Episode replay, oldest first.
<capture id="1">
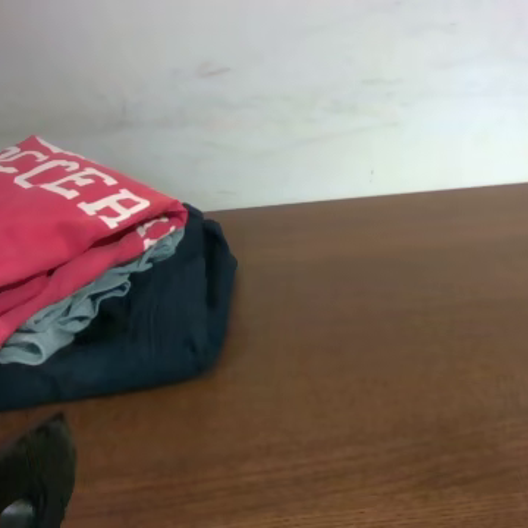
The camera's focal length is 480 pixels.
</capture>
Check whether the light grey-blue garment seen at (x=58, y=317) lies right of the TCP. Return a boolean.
false
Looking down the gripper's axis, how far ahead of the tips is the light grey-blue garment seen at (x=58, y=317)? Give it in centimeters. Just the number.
20.5
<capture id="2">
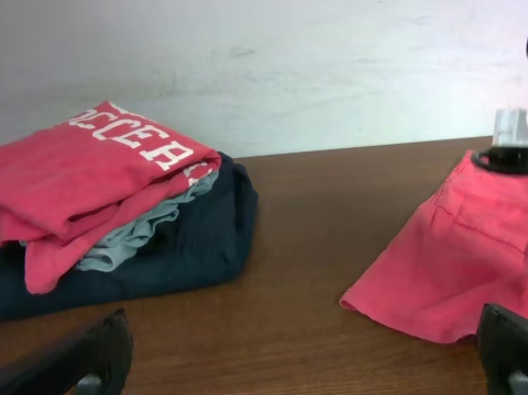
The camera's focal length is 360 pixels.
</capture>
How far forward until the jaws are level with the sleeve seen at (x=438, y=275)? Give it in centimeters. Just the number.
20.5
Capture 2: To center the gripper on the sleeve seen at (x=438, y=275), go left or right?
right
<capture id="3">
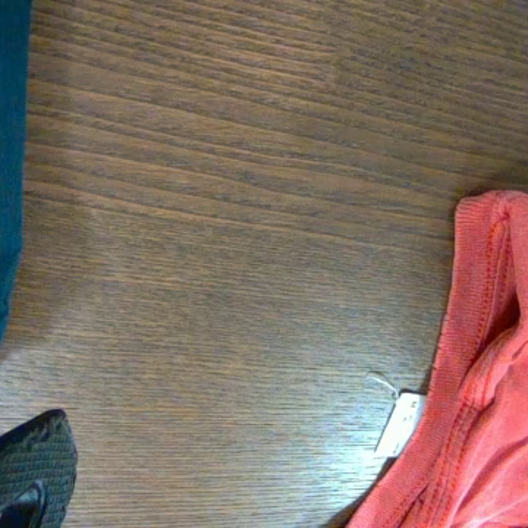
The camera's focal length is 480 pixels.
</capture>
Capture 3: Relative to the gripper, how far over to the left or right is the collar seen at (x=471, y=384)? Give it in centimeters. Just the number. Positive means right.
6.7
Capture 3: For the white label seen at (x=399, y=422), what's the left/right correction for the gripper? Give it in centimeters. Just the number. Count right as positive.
3.9
